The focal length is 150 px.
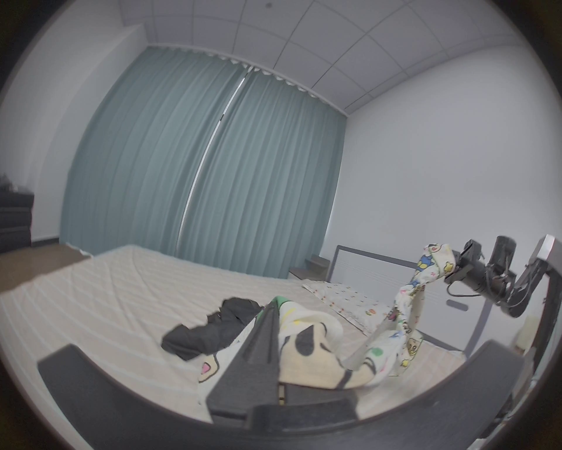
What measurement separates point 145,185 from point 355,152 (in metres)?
2.441

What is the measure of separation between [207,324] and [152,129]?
1.861 meters

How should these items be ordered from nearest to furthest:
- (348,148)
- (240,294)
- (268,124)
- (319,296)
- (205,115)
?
(240,294) → (319,296) → (205,115) → (268,124) → (348,148)

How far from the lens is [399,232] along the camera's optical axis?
105.5cm

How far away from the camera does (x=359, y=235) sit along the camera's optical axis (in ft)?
4.738

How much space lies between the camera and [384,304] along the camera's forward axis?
873mm

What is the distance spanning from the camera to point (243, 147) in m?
1.501

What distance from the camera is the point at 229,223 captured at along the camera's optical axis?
4.905 ft

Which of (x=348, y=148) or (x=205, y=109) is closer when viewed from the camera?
(x=205, y=109)

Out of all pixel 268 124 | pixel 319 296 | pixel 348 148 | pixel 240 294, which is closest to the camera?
pixel 240 294

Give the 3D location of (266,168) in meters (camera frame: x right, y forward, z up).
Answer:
(-0.156, 1.608, 0.611)

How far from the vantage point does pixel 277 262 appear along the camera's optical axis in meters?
1.727

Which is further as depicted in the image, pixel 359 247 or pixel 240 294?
pixel 359 247

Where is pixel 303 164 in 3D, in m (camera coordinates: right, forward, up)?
(0.289, 1.778, 0.737)

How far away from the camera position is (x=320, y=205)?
6.266 feet

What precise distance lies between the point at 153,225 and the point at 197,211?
46.4cm

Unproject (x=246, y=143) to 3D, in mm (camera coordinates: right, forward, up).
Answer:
(-368, 1513, 886)

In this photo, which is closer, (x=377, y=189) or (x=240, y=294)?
(x=240, y=294)

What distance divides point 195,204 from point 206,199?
117 mm

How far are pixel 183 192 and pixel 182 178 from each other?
137mm

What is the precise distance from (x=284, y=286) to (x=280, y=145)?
1.517m

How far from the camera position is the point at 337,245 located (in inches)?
67.29

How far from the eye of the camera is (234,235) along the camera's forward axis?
4.978 feet
